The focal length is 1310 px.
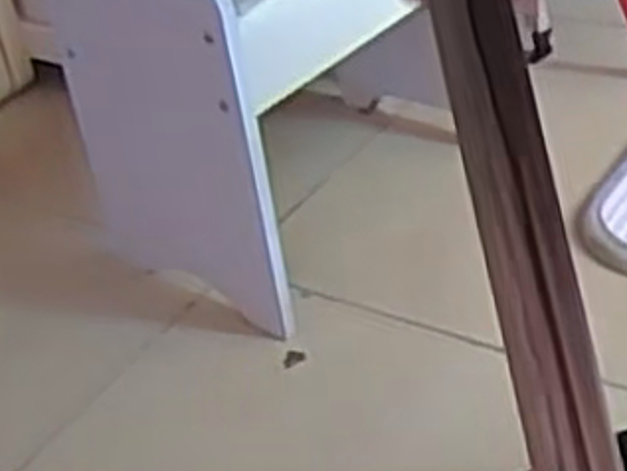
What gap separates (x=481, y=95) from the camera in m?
0.423

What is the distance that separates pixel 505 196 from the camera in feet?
1.364

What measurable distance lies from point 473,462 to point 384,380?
11.1cm

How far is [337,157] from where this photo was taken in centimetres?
145.7

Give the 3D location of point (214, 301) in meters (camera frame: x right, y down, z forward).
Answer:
(-0.098, 0.065, 1.291)

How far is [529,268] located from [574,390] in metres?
0.040

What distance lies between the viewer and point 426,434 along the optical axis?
1.220m

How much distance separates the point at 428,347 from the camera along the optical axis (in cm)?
128.5

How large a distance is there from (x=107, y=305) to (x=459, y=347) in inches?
28.23

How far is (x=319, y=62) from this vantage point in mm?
1132

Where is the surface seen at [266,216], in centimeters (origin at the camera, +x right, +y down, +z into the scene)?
(-4.2, -1.6, 114.5)

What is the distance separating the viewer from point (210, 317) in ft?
4.223

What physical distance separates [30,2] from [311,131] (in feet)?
1.417

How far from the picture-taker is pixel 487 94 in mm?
423

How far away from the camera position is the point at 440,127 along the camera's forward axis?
1550 mm

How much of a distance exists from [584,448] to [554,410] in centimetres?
1.4

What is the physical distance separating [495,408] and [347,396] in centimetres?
15.0

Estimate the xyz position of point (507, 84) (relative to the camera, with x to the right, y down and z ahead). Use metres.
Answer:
(0.062, -0.049, 0.424)
